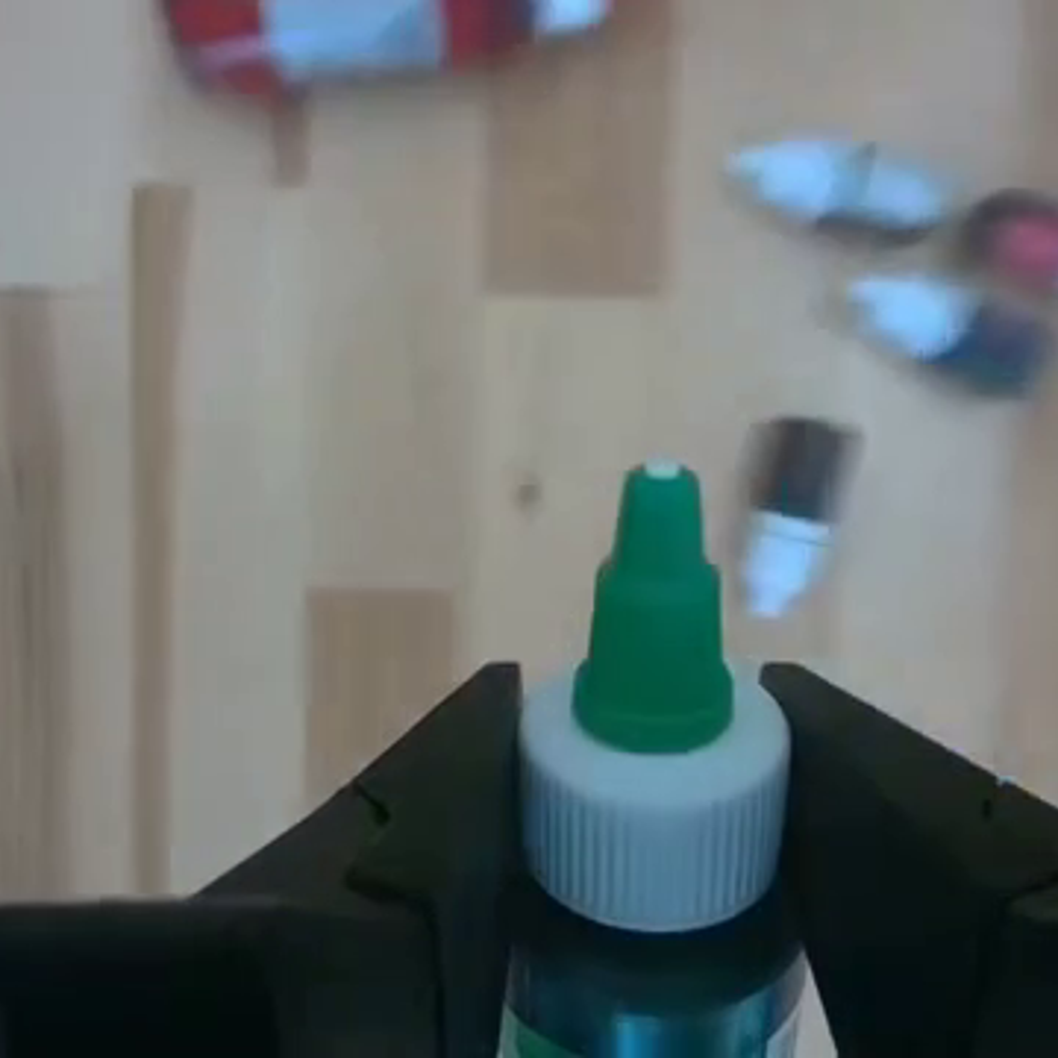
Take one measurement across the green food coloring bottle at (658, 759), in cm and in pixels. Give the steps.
Actual size ~ 2.4 cm
Edge pixels: (524, 759), (789, 759)
Size in pixels = 789 - 524 = 265 px
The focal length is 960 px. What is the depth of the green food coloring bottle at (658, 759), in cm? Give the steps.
Depth = focal length * actual size / size in pixels = 960 * 2.4 / 265 = 8.7 cm
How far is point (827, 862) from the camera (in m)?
0.08
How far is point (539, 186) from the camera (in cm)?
23.7
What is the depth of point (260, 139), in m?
0.23
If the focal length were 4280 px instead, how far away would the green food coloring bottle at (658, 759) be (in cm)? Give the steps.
Depth = focal length * actual size / size in pixels = 4280 * 2.4 / 265 = 38.8 cm
